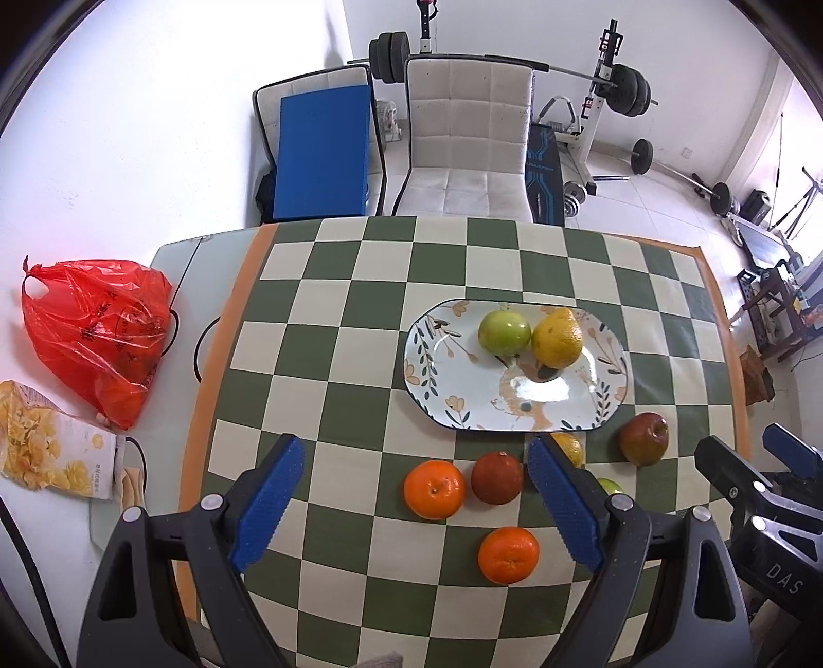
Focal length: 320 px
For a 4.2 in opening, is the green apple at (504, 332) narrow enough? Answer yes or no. Yes
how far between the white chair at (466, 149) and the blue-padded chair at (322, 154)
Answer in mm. 468 mm
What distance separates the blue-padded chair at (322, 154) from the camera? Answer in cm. 77 cm
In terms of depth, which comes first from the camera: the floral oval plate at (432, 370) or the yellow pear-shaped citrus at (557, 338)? The yellow pear-shaped citrus
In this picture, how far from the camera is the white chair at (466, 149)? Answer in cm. 89 cm
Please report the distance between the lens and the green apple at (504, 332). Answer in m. 0.33 m
